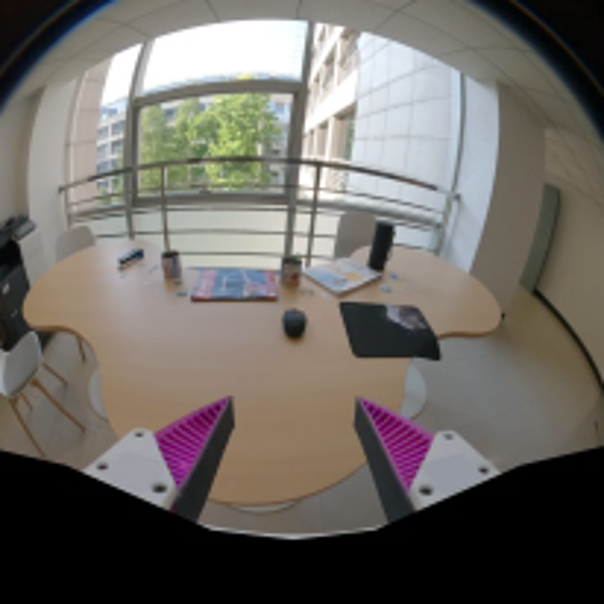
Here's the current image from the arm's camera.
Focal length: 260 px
[request] Find the distance between the mouse located at (x=294, y=323) and the camera. Give it in metres.
[reply] 0.652
[request] How much farther into the scene does the spot at pixel (x=385, y=130) lie than the colourful mat located at (x=236, y=282)? Give it in metres.
[reply] 2.304
[request] When you look at this picture and think about how far things are from the camera, which would you say is nearer, the laptop located at (x=344, y=274) or the spot at pixel (x=236, y=467)?
[reply] spot at pixel (x=236, y=467)
[request] dist the colourful mat located at (x=236, y=282) to the mouse located at (x=294, y=323)? Give it in metres.
[reply] 0.315
[request] How far off is the laptop located at (x=344, y=274) from the spot at pixel (x=491, y=426)? Give it in metres.
[reply] 1.467
[request] Let me know whether the spot at pixel (x=491, y=426) is farther from the camera than 2 m. Yes or no?
[reply] No.
[request] For this image, determine the depth of the spot at pixel (x=315, y=473). Give it in metres.
[reply] 0.361
[request] Is the spot at pixel (x=318, y=329) farther from the camera than the spot at pixel (x=367, y=282)? Yes or no?
[reply] No.
